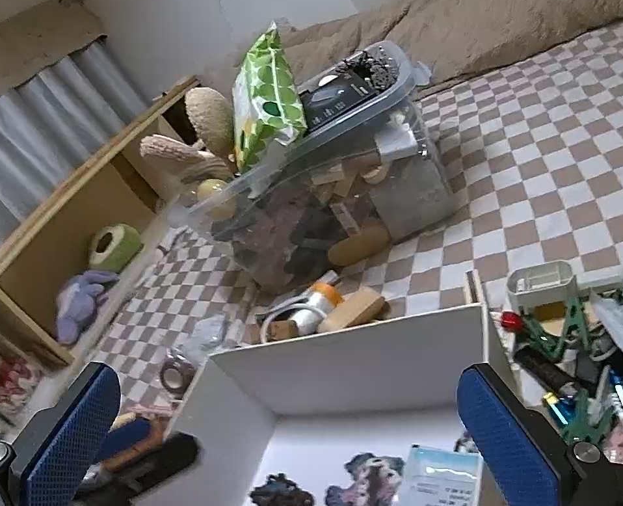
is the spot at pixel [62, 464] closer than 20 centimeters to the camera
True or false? true
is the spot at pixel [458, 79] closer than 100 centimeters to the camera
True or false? true
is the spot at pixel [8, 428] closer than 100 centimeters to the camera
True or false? true
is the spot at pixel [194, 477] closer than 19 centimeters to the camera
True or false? false
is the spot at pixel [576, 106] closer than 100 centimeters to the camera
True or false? true
